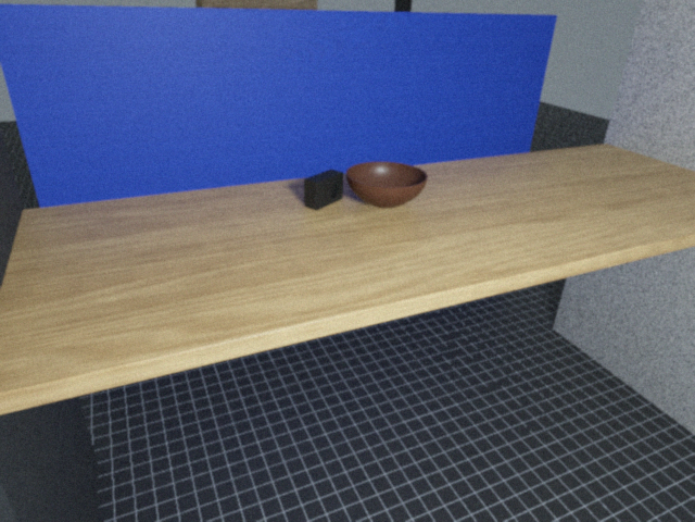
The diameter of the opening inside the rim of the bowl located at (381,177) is 16.7 centimeters.
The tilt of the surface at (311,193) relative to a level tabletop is 90°.
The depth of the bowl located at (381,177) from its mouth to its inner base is 6.1 centimeters.
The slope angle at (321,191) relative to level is 90°.
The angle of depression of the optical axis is 28°.
